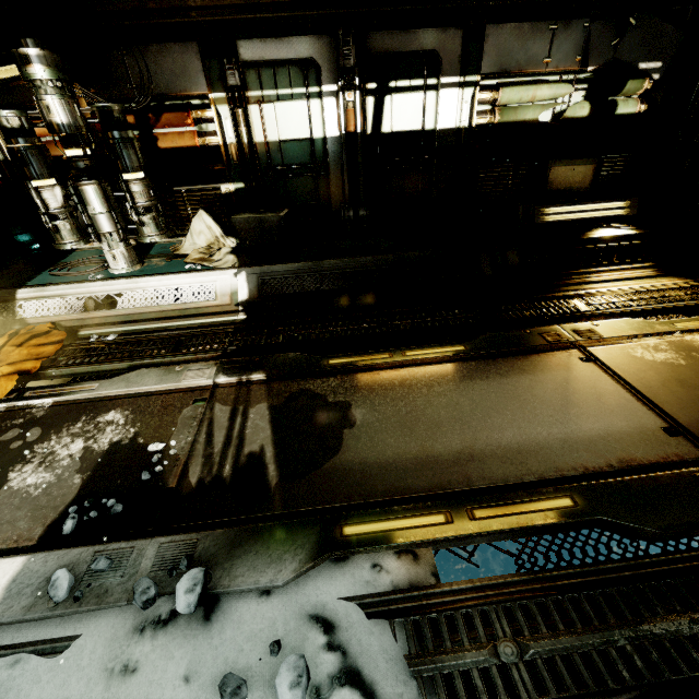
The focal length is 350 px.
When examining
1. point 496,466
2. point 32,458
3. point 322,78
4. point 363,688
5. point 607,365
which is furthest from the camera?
point 322,78

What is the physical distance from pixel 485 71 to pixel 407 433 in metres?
5.77

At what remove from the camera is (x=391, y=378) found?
323cm

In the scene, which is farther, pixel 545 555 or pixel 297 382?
pixel 297 382

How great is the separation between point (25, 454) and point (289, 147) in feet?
17.1

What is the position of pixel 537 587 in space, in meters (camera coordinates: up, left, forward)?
(-1.17, -0.93, 1.72)

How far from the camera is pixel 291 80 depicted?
5160 millimetres

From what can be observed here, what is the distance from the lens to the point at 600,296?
4.33 metres

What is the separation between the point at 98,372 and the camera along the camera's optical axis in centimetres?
369

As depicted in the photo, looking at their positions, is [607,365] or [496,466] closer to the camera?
[496,466]

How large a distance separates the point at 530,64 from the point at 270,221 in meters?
4.62

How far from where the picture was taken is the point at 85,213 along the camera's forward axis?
4.42 m

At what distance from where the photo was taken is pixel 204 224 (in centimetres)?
539

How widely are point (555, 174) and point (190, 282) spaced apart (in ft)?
18.5

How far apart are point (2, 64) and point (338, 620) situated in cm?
682

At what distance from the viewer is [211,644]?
5.16 feet

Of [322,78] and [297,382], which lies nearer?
[297,382]

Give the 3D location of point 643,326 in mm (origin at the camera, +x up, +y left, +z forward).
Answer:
(245, -3074, 3650)

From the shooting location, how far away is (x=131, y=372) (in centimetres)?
349

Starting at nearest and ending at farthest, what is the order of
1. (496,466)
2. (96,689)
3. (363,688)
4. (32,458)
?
(363,688) < (96,689) < (496,466) < (32,458)

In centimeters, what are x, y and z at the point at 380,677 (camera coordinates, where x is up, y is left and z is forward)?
(-136, -13, 144)

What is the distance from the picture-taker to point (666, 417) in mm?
2631

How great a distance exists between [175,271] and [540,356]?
4.60 meters
